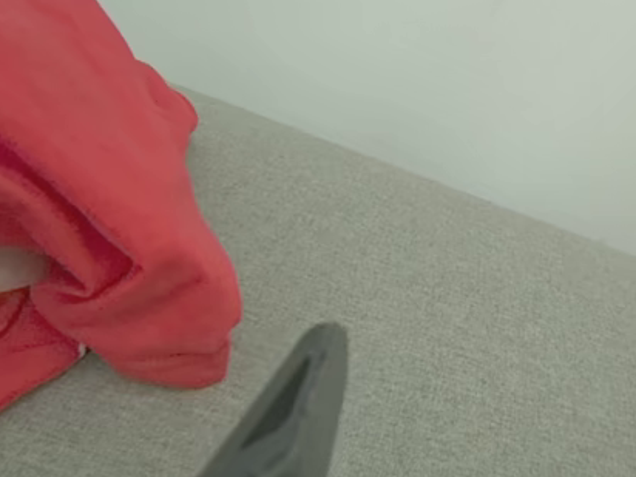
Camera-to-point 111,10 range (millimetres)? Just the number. 609
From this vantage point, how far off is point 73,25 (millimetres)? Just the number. 264
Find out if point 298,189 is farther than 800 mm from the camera No
